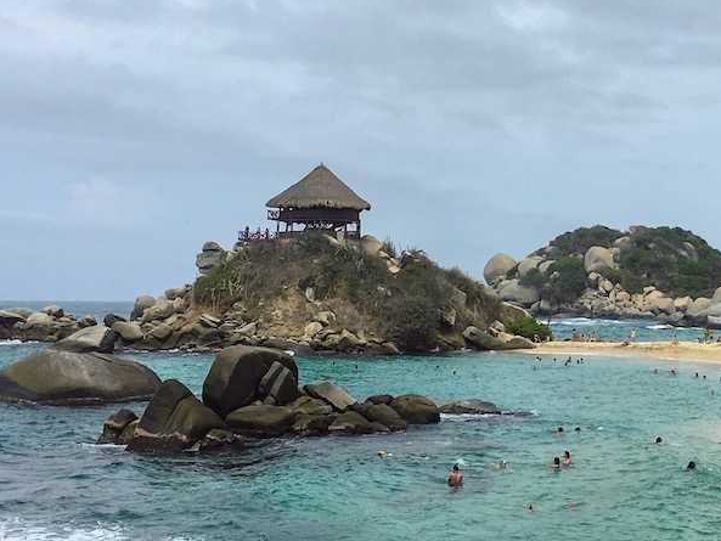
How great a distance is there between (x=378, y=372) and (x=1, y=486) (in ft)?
124

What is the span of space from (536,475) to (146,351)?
54.2 m

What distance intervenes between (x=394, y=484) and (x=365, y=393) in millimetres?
23291

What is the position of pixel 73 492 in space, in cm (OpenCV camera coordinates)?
(-737, 592, 2621)

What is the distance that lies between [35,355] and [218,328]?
33.3 metres

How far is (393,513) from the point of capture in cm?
2295

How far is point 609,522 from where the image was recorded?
21.0 meters

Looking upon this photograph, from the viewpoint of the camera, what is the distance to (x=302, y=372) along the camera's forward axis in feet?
205

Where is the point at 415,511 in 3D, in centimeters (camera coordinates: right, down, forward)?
(142, 607, 2317)

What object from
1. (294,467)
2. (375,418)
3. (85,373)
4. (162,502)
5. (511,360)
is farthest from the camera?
(511,360)

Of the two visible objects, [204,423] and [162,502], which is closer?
[162,502]

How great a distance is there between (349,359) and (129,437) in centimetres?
4282

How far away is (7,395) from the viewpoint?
45808 millimetres

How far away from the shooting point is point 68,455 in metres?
31.9

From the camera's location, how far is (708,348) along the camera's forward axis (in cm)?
7500

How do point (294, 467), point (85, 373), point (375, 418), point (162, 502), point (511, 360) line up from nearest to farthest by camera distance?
point (162, 502) → point (294, 467) → point (375, 418) → point (85, 373) → point (511, 360)

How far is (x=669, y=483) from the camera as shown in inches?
978

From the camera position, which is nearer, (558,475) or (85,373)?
(558,475)

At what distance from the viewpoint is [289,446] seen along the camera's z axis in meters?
33.2

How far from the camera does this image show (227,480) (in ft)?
90.2

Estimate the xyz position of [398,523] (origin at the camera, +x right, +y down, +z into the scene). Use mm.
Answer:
(940, 6001, 21897)

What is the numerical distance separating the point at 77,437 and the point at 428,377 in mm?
28534
